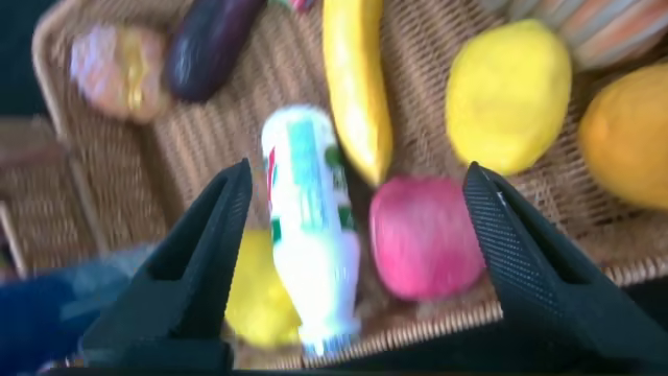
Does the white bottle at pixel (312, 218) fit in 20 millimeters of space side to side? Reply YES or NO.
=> NO.
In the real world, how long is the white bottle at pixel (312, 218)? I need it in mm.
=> Maybe 147 millimeters.
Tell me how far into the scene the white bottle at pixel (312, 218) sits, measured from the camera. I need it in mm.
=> Roughly 187 millimeters from the viewpoint.
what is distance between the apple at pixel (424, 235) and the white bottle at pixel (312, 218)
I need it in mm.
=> It's about 60 millimeters.
